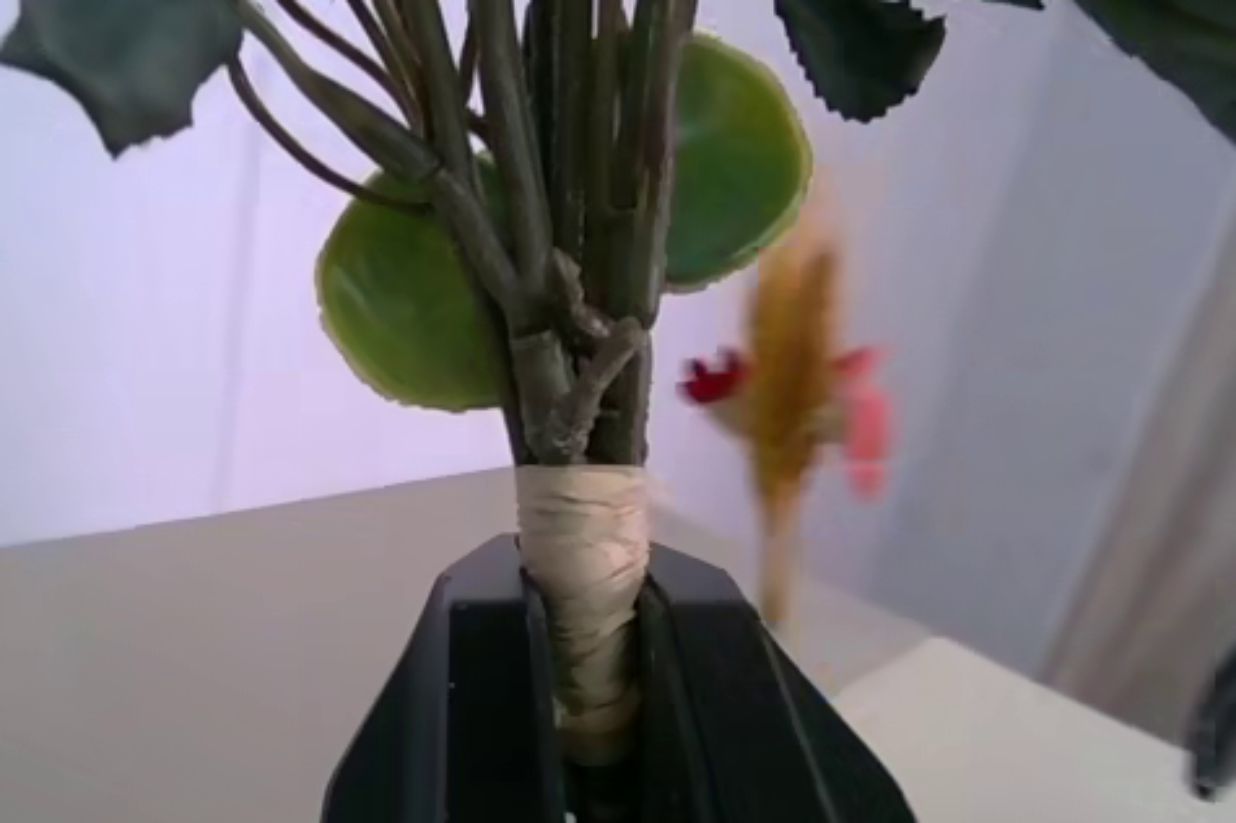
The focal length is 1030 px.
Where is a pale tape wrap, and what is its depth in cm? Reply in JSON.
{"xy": [585, 528], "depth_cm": 8.0}
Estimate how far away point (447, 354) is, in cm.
9.4
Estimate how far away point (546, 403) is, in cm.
8.0
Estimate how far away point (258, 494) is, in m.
0.778
